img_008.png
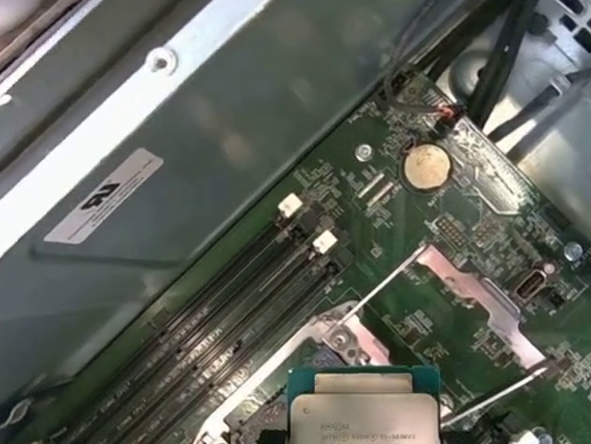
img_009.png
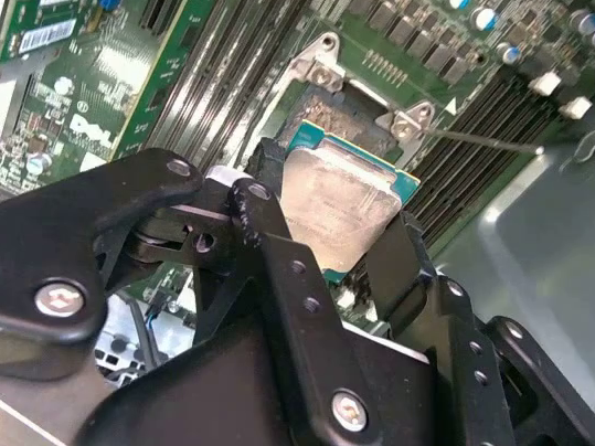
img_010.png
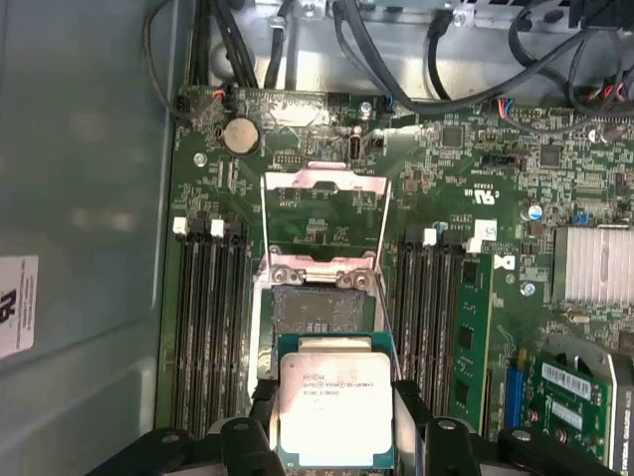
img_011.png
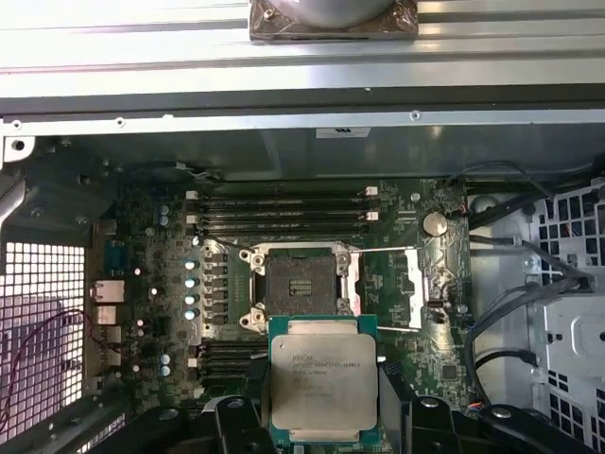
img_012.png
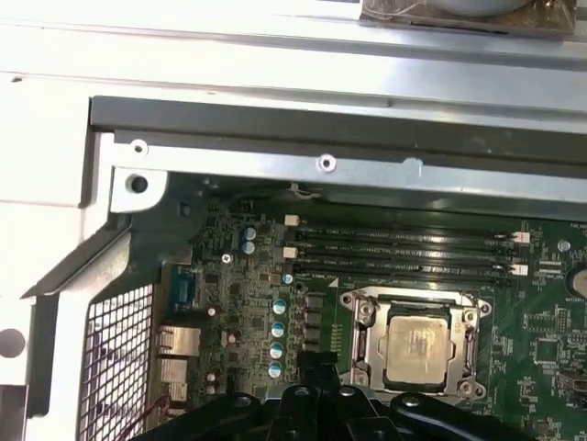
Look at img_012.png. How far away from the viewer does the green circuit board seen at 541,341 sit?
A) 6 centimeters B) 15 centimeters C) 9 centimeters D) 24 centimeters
D
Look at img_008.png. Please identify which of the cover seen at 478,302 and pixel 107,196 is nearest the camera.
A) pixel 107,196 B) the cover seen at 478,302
A
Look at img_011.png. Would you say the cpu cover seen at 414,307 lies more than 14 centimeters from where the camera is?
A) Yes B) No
A
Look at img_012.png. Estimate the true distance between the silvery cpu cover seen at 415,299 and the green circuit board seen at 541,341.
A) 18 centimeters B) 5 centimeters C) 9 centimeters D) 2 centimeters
C
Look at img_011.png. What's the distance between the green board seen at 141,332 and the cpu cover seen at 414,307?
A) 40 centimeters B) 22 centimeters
B
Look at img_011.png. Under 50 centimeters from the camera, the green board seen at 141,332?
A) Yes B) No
A
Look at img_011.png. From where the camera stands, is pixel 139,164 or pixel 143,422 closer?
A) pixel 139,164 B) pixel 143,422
B
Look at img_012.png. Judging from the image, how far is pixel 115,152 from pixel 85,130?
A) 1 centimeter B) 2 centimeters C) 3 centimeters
A
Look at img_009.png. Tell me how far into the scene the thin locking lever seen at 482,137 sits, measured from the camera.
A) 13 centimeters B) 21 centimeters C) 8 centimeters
B
